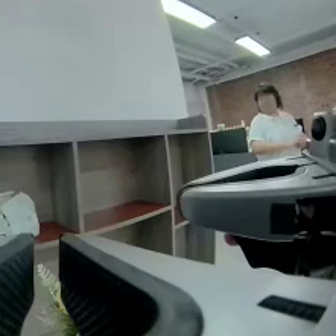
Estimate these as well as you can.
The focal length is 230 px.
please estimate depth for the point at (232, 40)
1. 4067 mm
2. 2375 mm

1. 4067 mm

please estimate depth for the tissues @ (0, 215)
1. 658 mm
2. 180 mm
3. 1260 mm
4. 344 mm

4. 344 mm

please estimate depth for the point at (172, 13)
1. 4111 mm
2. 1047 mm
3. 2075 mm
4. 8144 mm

3. 2075 mm

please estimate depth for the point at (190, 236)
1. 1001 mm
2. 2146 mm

1. 1001 mm

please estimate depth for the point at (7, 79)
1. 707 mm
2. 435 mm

2. 435 mm

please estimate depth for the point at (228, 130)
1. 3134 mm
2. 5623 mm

1. 3134 mm

